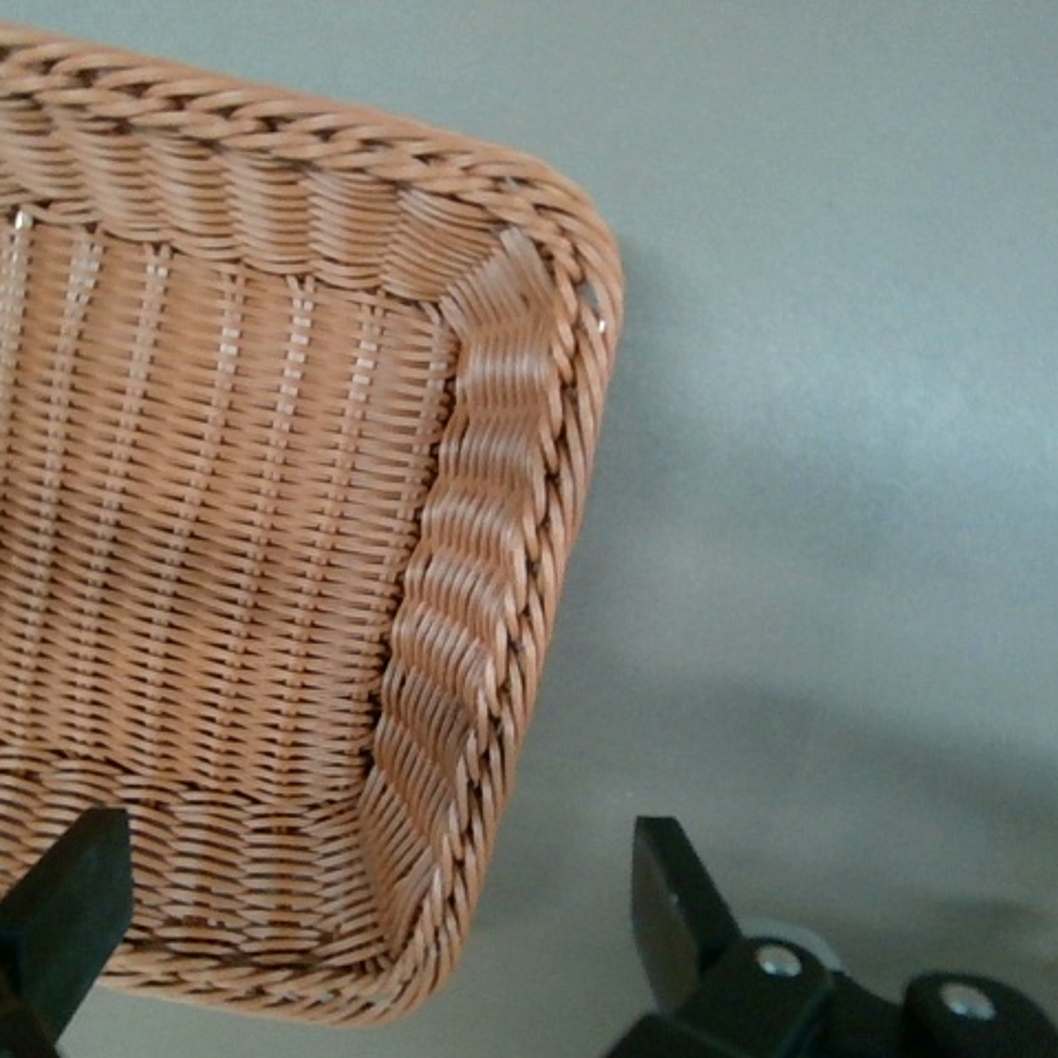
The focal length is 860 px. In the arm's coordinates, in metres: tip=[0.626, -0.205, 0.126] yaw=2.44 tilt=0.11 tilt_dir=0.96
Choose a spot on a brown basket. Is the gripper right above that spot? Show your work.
Brown basket: pixel (162, 395)
Going straight down, the gripper lands at: (401, 665)
Error right in the picture ≈ -0.073 m
Error up in the picture ≈ 0.086 m
Picture right, in the arm's axes = (cos(yaw), sin(yaw)) = (cos(2.44), sin(2.44)) = (-0.764, 0.645)
Picture up, in the arm's axes = (-sin(yaw), cos(yaw)) = (-0.645, -0.764)
Move = error right × picture right + error up × picture up = -0.073 × (-0.764, 0.645) + 0.086 × (-0.645, -0.764) = (0.000, -0.113) m
New position = tip + move = (0.626, -0.205) + (0.000, -0.113) = (0.626, -0.318) m
Length of the move = √(0.000² + (-0.113)²) = 0.113 m
Lined up (within 0.02 m)? 0.113 ≥ 0.02, so no
